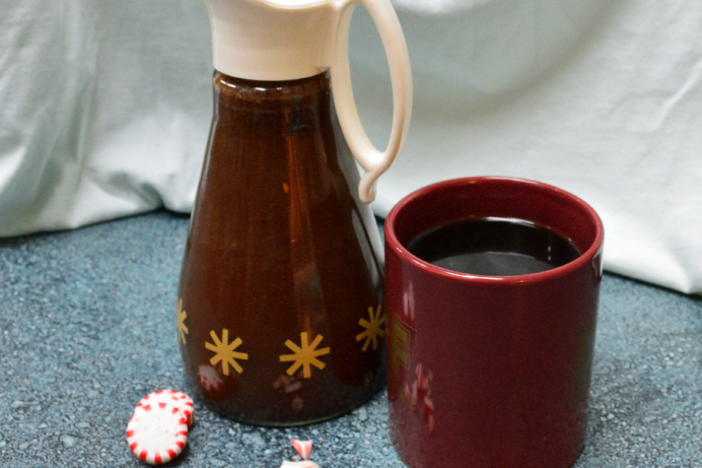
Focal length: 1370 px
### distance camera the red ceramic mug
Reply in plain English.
It's roughly 0.505 m from the lens.

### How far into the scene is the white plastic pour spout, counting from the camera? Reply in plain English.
The white plastic pour spout sits about 0.512 m away.

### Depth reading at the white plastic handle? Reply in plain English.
0.519 m.

